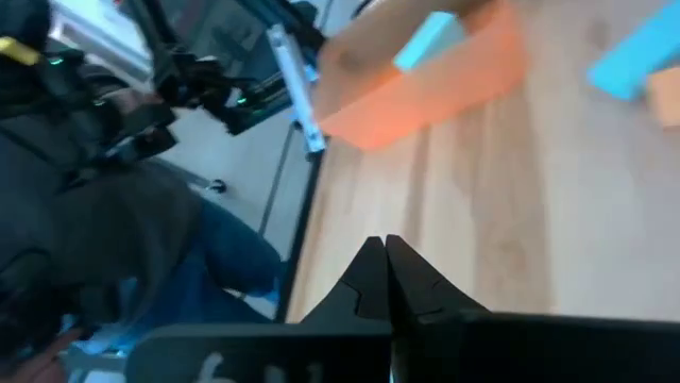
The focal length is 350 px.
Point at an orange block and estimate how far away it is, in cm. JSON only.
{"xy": [664, 80], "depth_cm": 19.0}
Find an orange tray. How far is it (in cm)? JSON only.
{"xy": [378, 102], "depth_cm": 29.6}
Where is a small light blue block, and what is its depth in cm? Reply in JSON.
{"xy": [645, 52], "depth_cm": 20.2}
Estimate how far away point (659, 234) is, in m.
0.173
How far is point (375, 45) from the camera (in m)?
0.391
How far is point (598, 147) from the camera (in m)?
0.210
